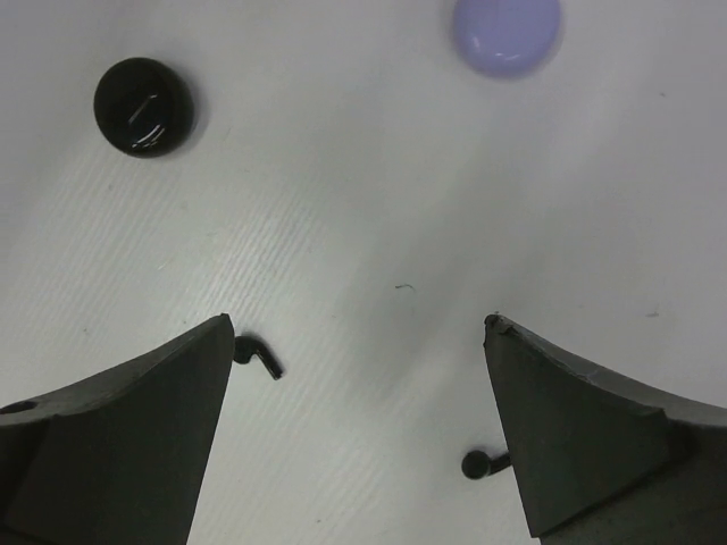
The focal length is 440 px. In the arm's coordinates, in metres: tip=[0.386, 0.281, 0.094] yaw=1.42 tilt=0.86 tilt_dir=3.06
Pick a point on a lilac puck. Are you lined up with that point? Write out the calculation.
Lilac puck: pixel (503, 36)
Spot straight below the gripper: (371, 301)
Offset right in the picture ≈ 0.061 m
Offset up in the picture ≈ 0.123 m
Picture right, in the arm's axes = (cos(yaw), sin(yaw)) = (cos(1.42), sin(1.42)) = (0.150, 0.989)
Picture up, in the arm's axes = (-sin(yaw), cos(yaw)) = (-0.989, 0.150)
Move = offset right × picture right + offset up × picture up = 0.061 × (0.150, 0.989) + 0.123 × (-0.989, 0.150) = (-0.112, 0.079) m
New position = tip + move = (0.386, 0.281) + (-0.112, 0.079) = (0.274, 0.360) m
Length of the move = √((-0.112)² + 0.079²) = 0.137 m
Lined up (within 0.02 m)? 0.137 ≥ 0.02, so no
